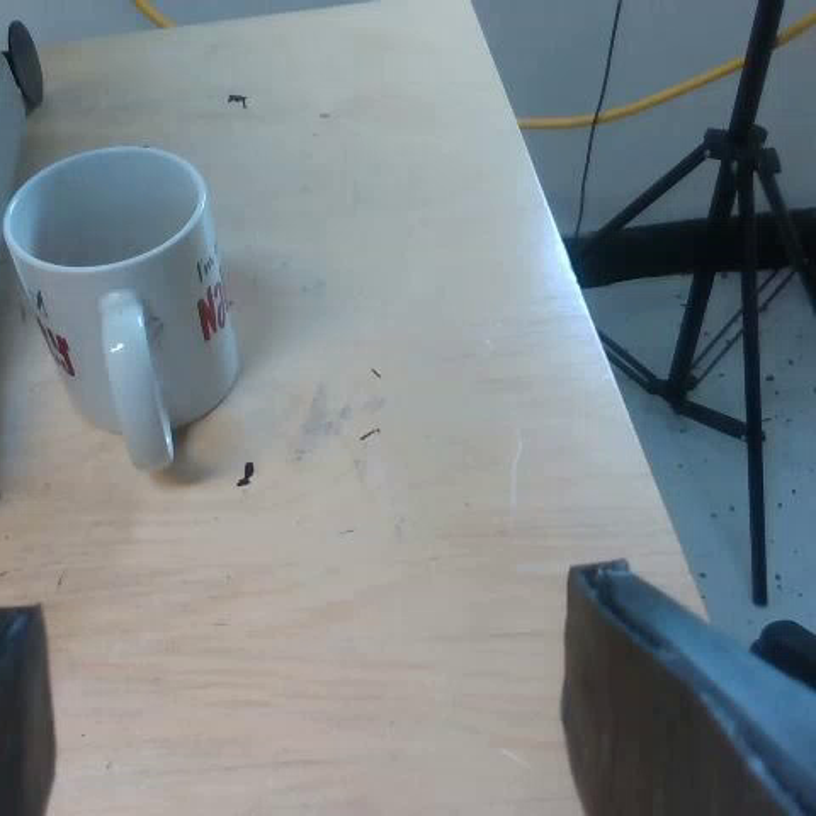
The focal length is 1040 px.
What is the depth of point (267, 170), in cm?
58.6
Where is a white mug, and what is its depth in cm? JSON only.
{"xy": [107, 230], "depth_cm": 45.5}
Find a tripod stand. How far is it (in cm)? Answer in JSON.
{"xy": [738, 152], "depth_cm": 109.4}
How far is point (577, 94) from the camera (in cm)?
115.3
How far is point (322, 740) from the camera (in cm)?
35.3
